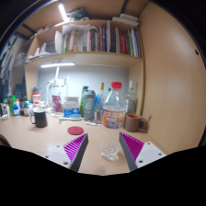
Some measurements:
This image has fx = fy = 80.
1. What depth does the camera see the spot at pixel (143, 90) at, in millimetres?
490 mm
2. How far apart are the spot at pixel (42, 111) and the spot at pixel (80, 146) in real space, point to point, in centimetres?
42.1 cm
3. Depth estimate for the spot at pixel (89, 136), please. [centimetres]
37.9 cm
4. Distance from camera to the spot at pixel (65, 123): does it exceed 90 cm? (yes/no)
No
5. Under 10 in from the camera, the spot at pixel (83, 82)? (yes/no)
No
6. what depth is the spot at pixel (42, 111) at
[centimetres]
36.7 cm
